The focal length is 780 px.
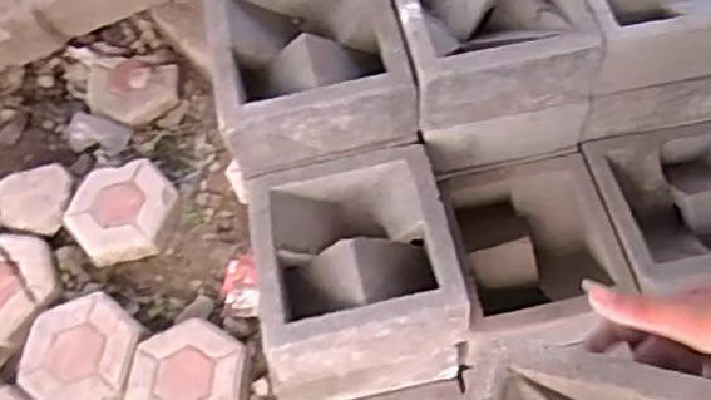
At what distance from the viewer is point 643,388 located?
1.532ft

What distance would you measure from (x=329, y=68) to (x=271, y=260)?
0.205 m

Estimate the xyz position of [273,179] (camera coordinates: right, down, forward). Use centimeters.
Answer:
(-8.8, -2.4, 87.3)

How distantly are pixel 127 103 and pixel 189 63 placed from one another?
0.162 m

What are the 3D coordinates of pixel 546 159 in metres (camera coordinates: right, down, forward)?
(0.237, -0.051, 0.959)

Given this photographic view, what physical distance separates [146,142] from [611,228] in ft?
3.697

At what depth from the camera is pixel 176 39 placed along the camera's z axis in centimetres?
177.3

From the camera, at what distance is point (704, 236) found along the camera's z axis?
0.941 metres

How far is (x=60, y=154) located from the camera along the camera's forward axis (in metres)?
1.745

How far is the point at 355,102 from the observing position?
791 mm

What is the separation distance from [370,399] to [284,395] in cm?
10.5

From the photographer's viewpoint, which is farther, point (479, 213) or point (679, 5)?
point (479, 213)

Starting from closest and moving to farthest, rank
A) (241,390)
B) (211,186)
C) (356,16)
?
(356,16), (241,390), (211,186)

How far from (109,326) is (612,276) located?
96.1 centimetres

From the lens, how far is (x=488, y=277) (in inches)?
35.71

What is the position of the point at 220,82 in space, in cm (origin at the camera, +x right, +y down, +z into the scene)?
(-14.3, -12.7, 83.7)

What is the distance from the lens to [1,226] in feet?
5.418

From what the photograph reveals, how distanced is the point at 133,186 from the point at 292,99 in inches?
36.47

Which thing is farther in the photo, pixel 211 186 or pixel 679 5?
pixel 211 186

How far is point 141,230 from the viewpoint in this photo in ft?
5.182

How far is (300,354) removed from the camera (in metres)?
0.794

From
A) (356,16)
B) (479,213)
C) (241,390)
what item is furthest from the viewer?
(241,390)

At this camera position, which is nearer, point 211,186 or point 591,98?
point 591,98
